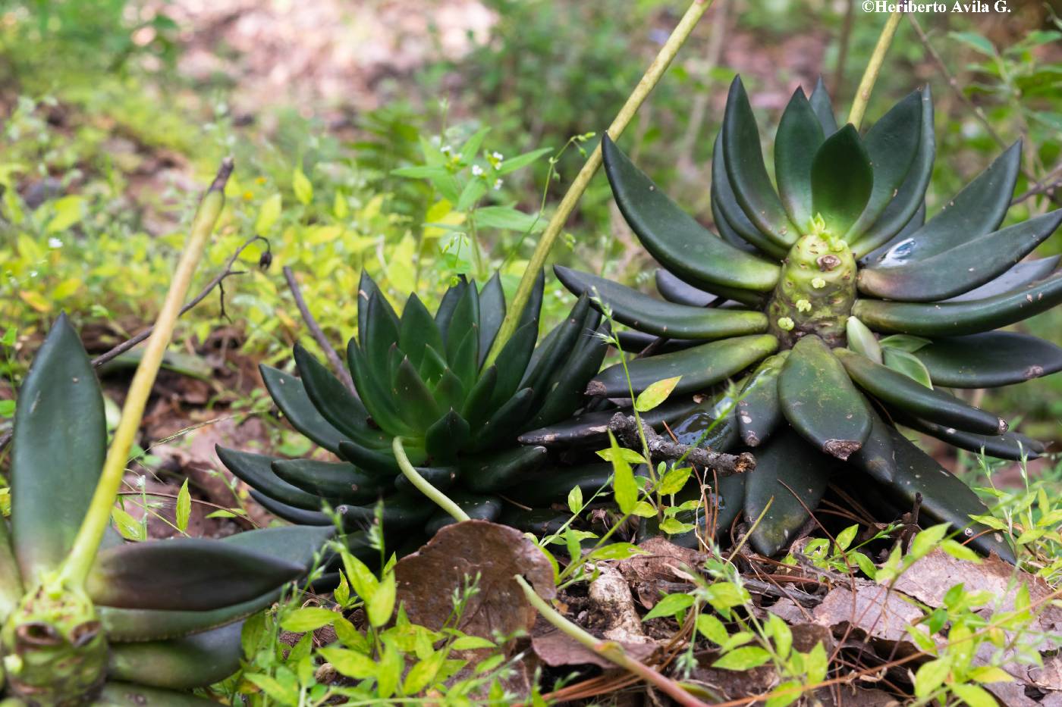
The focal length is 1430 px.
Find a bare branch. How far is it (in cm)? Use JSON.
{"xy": [677, 448], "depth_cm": 79.2}
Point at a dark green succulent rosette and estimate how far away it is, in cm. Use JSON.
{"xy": [428, 411], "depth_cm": 82.1}
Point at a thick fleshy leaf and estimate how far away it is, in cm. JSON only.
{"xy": [55, 450], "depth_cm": 69.5}
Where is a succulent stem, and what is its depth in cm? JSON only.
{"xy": [142, 388], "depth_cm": 64.9}
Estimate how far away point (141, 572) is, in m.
0.649
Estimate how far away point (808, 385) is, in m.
0.814
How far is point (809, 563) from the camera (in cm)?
79.5
